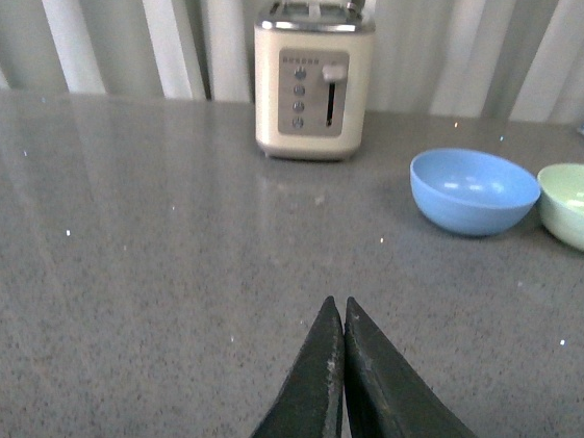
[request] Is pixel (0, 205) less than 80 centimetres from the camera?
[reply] Yes
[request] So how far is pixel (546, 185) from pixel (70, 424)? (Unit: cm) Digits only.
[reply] 50.9
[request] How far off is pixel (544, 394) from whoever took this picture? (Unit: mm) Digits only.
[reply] 284
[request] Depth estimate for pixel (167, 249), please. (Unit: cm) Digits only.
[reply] 41.0
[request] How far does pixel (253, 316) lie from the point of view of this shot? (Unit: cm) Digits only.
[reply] 33.8
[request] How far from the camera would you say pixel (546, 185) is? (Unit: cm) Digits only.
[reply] 47.1
